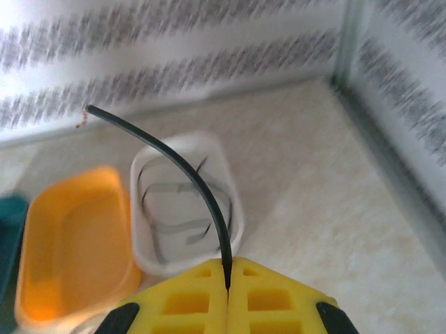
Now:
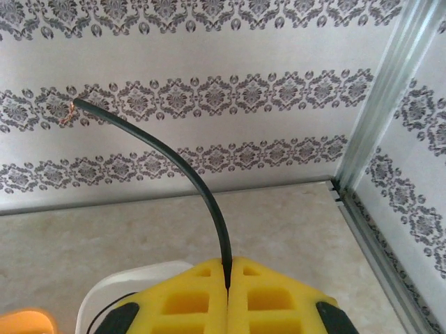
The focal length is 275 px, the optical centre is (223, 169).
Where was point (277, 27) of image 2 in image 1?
out of view
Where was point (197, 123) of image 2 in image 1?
[204, 31]
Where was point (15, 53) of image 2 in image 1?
out of view
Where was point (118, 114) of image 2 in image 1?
[142, 29]
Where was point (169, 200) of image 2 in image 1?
[192, 104]
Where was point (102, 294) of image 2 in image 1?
[148, 156]
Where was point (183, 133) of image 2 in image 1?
[195, 41]
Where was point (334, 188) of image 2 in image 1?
[331, 84]
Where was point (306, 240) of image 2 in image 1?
[303, 118]
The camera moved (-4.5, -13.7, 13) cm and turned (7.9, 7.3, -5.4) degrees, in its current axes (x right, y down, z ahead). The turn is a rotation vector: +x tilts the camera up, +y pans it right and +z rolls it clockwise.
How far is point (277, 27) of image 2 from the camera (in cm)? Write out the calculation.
Match in image 1: out of view, so can't triangulate
Depth by eye ≈ 37.1 cm
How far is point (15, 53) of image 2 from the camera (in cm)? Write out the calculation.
Match in image 1: out of view, so can't triangulate
Depth by eye ≈ 34.8 cm
